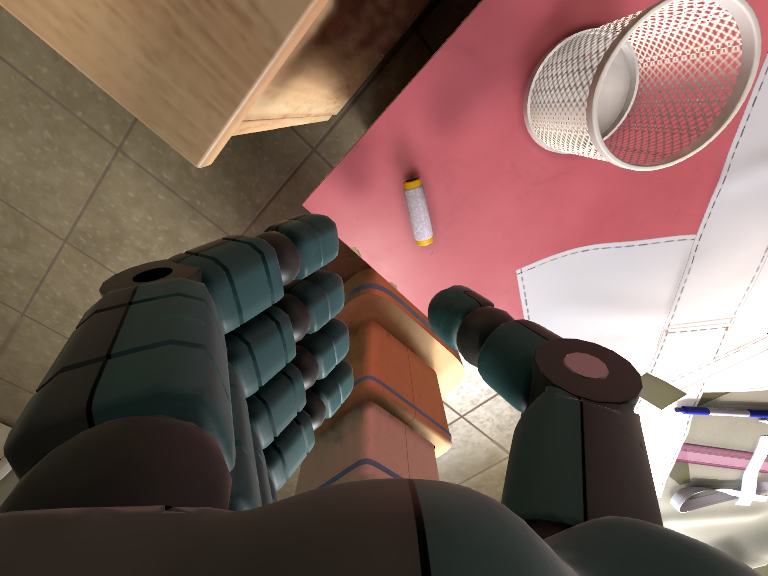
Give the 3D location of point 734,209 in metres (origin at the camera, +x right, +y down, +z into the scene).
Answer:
(0.323, -0.072, 0.301)

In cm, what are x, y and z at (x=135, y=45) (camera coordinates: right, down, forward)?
(-15.7, -15.3, 20.6)

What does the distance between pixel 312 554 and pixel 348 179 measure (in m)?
0.285

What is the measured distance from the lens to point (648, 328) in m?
0.363

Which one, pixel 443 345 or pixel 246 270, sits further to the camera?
pixel 443 345

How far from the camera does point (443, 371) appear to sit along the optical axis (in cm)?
110.6

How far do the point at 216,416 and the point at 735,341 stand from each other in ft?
1.761

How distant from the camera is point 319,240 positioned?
0.456 feet

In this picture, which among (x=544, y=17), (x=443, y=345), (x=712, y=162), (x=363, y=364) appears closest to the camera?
(x=544, y=17)

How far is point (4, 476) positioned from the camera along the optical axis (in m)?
1.378

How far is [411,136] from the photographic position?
0.883ft

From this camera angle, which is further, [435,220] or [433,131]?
[435,220]

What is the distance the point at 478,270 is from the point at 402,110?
162 millimetres

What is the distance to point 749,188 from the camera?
29.2cm

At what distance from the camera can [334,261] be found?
112.5 centimetres

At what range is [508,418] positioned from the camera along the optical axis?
1.508 metres

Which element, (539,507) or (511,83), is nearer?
(539,507)

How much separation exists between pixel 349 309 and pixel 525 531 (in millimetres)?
963

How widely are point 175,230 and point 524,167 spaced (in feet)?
3.689

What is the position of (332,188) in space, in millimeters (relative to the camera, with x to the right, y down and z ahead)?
(-45, -88, 288)

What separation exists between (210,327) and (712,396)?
584 mm

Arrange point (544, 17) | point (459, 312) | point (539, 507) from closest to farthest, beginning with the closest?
point (539, 507) → point (459, 312) → point (544, 17)

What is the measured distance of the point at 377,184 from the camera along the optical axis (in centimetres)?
28.7
